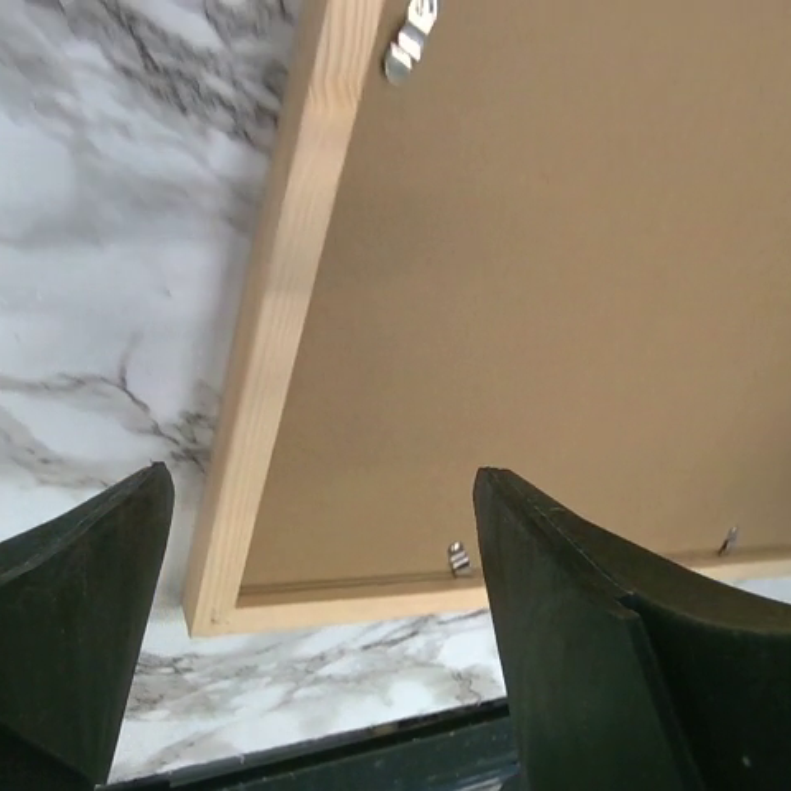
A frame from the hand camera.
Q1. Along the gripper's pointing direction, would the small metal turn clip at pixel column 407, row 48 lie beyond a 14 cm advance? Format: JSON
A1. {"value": false}

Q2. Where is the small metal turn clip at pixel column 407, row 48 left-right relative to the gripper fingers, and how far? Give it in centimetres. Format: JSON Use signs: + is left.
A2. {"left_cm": -2.1}

